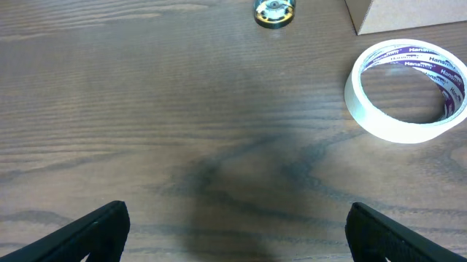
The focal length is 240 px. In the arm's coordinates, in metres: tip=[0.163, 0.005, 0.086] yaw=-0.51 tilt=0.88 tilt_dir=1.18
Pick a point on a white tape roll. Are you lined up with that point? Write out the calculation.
White tape roll: pixel (416, 54)
Where the gripper would land, going straight down: (250, 225)
Error right in the picture ≈ 0.151 m
Error up in the picture ≈ 0.140 m
Picture right, in the arm's axes = (cos(yaw), sin(yaw)) = (cos(-0.51), sin(-0.51)) = (0.873, -0.488)
Picture up, in the arm's axes = (-sin(yaw), cos(yaw)) = (0.488, 0.873)
Move = error right · picture right + error up · picture up = 0.151 · (0.873, -0.488) + 0.140 · (0.488, 0.873) = (0.200, 0.049) m
Goal = tip + move = (0.163, 0.005) + (0.200, 0.049) = (0.363, 0.054) m
Length of the move = √(0.200² + 0.049²) = 0.206 m
Lined up (within 0.02 m)? 0.206 ≥ 0.02, so no
